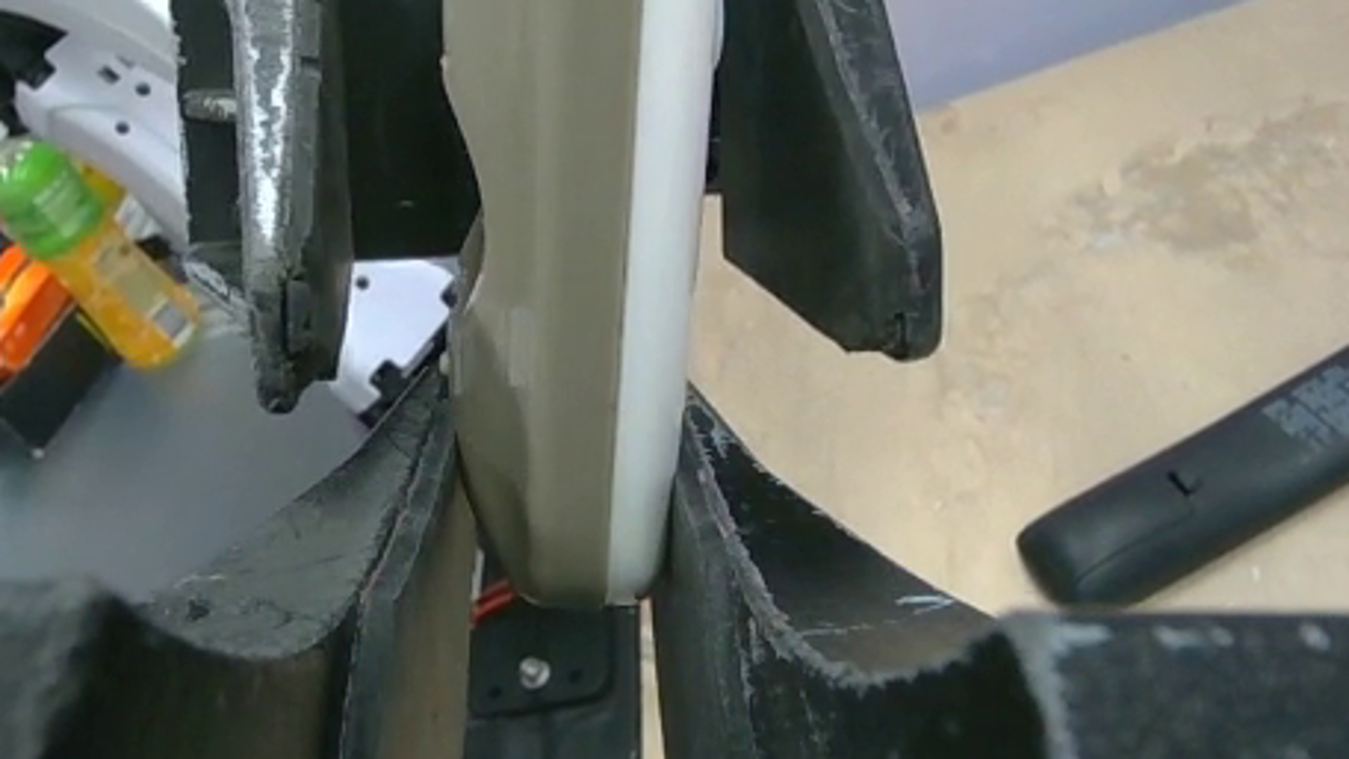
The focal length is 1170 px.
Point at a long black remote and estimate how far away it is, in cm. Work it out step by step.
Location: (1261, 459)
Endpoints: (1228, 417), (1284, 518)
Size in pixels = √((1284 - 1228)² + (518 - 417)²) = 115 px
Real size ≈ 4.3 cm
Depth = focal length · real size / size in pixels = 1170 · 4.3 / 115 = 43.7 cm
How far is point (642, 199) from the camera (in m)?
0.092
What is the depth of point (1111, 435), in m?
0.498
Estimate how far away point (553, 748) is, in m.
0.501
